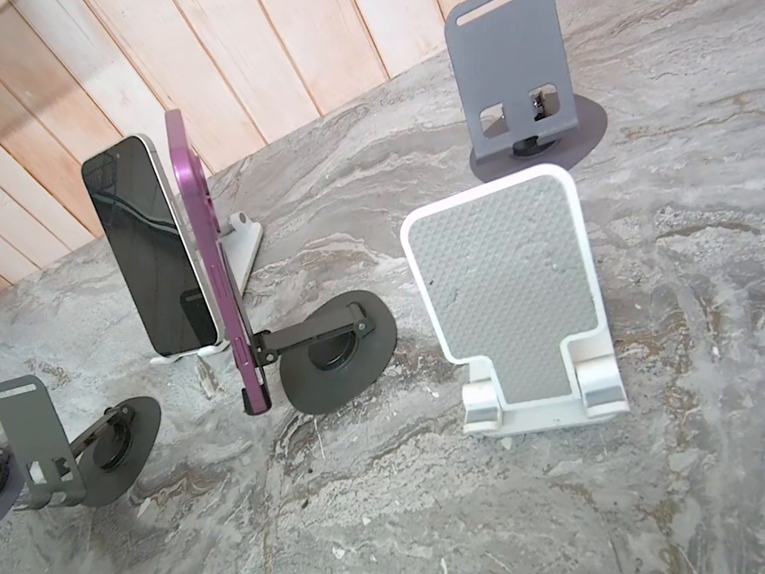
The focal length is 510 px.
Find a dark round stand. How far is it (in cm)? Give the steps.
Location: (328, 370)
Edge pixels: (287, 395), (388, 309)
Size in the image = sqrt((388 - 287)^2 + (395 - 309)^2) = 133 px
True size: about 8.2 cm
Distance from the camera = focal length * true size / size in the image = 510 * 8.2 / 133 = 31.4 cm
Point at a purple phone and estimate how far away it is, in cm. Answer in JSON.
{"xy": [187, 164], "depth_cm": 20.4}
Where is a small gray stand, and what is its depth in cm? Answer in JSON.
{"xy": [530, 123], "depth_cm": 29.2}
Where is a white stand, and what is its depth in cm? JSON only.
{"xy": [242, 231], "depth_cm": 44.8}
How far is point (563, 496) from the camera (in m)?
0.211
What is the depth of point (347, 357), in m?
0.315
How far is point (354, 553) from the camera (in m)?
0.244
